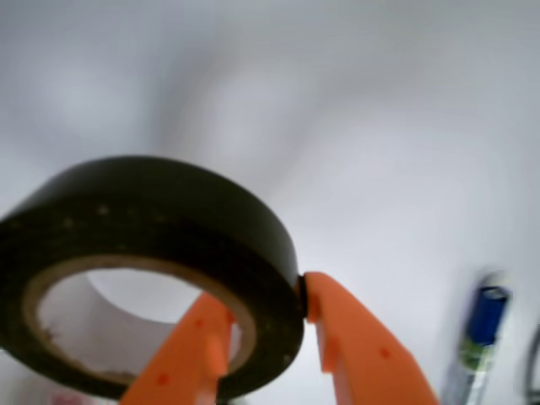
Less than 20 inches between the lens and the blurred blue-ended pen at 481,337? Yes.
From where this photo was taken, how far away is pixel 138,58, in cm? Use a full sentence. Pixel 138,58 appears at a camera distance of 9 centimetres.
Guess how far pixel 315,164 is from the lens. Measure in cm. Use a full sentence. Measured from the camera, pixel 315,164 is 12 centimetres away.
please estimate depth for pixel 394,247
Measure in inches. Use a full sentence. The range from the camera to pixel 394,247 is 6 inches.
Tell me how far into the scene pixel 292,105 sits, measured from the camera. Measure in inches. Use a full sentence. The estimated depth of pixel 292,105 from the camera is 4 inches.
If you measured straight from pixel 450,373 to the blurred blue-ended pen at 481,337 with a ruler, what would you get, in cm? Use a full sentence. From pixel 450,373 to the blurred blue-ended pen at 481,337 it is 5 centimetres.
